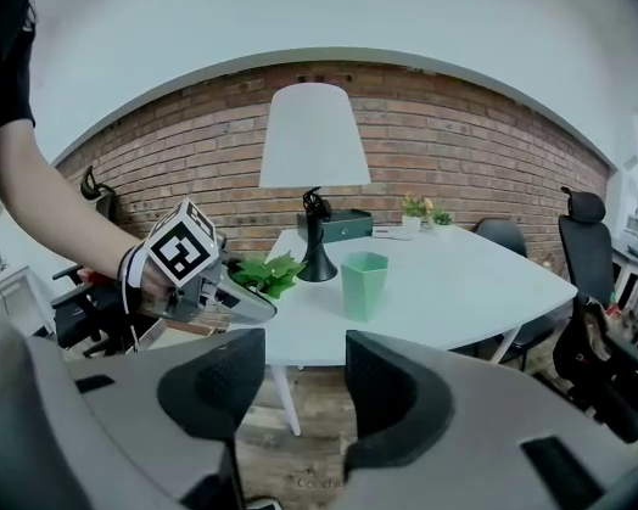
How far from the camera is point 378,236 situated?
639mm

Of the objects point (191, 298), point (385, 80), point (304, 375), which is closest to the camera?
point (191, 298)

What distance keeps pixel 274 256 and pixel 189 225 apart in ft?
1.19

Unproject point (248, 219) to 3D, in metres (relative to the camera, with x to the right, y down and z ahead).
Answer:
(-0.322, -0.160, 0.800)

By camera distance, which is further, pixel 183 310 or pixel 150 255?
pixel 183 310

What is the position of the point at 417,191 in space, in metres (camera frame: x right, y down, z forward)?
(0.441, -0.276, 0.744)

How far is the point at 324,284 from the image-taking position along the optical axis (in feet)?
1.26

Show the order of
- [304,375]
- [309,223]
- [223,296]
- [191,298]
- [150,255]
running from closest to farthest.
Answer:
1. [150,255]
2. [191,298]
3. [223,296]
4. [309,223]
5. [304,375]

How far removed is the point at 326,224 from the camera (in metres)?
0.58

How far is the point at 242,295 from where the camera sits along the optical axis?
0.765ft

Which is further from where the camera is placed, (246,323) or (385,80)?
(385,80)

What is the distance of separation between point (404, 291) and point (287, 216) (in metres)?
0.59

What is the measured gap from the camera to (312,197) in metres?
0.36

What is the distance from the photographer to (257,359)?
0.10 meters

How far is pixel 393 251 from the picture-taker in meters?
0.53

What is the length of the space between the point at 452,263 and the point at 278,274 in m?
0.46

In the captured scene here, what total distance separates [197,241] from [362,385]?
19.5 centimetres

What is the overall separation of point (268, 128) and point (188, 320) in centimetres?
34.4

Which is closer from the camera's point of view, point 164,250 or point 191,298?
point 164,250

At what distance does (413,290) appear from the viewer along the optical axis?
348 mm

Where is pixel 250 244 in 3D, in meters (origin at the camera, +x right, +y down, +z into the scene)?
(-0.330, -0.050, 0.847)

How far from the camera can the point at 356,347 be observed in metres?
0.10

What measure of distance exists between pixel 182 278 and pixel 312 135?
0.850ft
